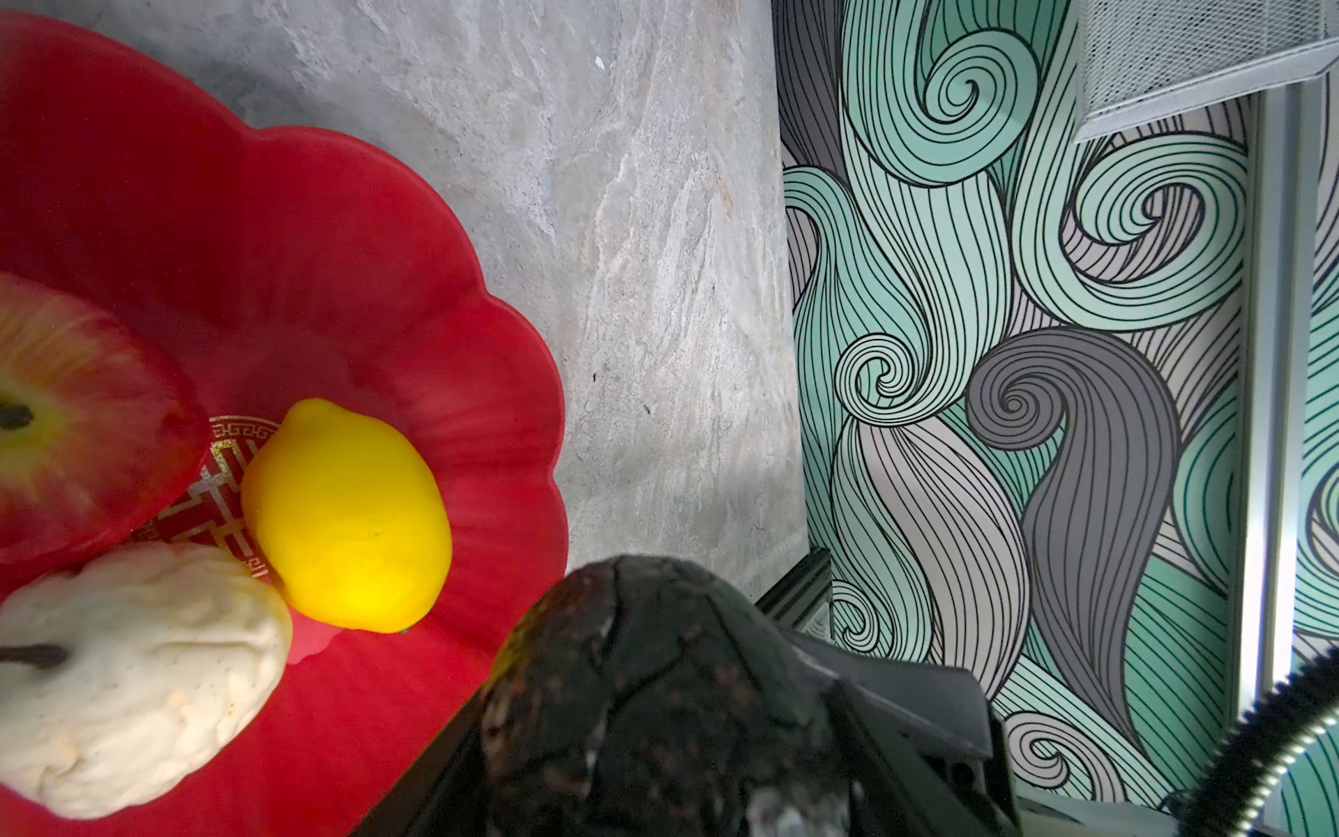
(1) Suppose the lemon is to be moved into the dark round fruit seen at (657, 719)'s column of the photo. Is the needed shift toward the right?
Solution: yes
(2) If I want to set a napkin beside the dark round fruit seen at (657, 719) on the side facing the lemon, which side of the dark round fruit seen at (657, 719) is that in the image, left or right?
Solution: left
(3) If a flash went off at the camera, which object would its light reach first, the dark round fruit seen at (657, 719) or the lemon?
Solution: the dark round fruit
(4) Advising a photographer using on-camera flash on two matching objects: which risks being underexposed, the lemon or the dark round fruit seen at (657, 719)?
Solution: the lemon
